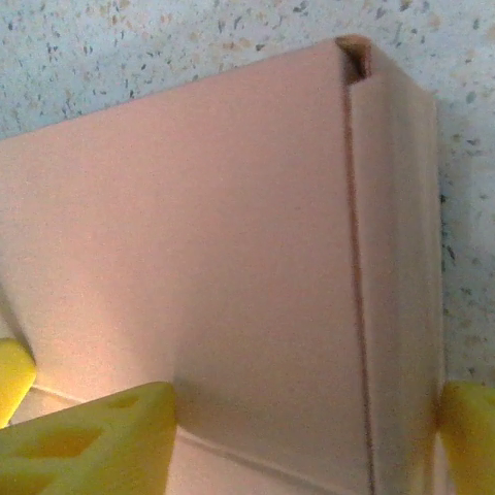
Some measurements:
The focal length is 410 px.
In a straight line, how far is the cardboard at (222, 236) from the fingertips? 44 mm from the fingertips.
